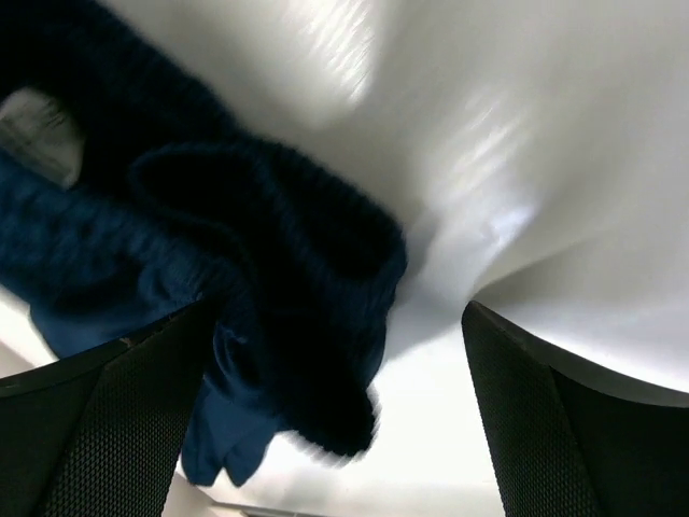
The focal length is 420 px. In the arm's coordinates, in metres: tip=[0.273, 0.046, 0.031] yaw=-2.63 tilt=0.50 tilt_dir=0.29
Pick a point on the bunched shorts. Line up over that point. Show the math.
Bunched shorts: at (291, 269)
Going straight down, the gripper lands at: (337, 309)
Error right in the image: about -0.016 m
Error up in the image: about 0.015 m
Image right, in the arm's axes = (cos(yaw), sin(yaw)) = (cos(-2.63), sin(-2.63)) = (-0.872, -0.490)
Image up, in the arm's axes = (-sin(yaw), cos(yaw)) = (0.490, -0.872)
Move = error right * image right + error up * image up = -0.016 * (-0.872, -0.490) + 0.015 * (0.490, -0.872) = (0.021, -0.005) m
New position = tip + move = (0.273, 0.046) + (0.021, -0.005) = (0.294, 0.041) m
Distance to move = sqrt(0.021^2 + (-0.005)^2) = 0.022 m
Lined up to begin with (within 0.02 m)? 0.022 >= 0.02, so no
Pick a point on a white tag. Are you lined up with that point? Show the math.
White tag: at (39, 135)
Going straight down, the gripper lands at: (337, 309)
Error right in the image: about -0.091 m
Error up in the image: about 0.055 m
Image right, in the arm's axes = (cos(yaw), sin(yaw)) = (cos(-2.63), sin(-2.63)) = (-0.872, -0.490)
Image up, in the arm's axes = (-sin(yaw), cos(yaw)) = (0.490, -0.872)
Move = error right * image right + error up * image up = -0.091 * (-0.872, -0.490) + 0.055 * (0.490, -0.872) = (0.106, -0.003) m
New position = tip + move = (0.273, 0.046) + (0.106, -0.003) = (0.379, 0.043) m
Distance to move = sqrt(0.106^2 + (-0.003)^2) = 0.106 m
Lined up (within 0.02 m)? 0.106 >= 0.02, so no
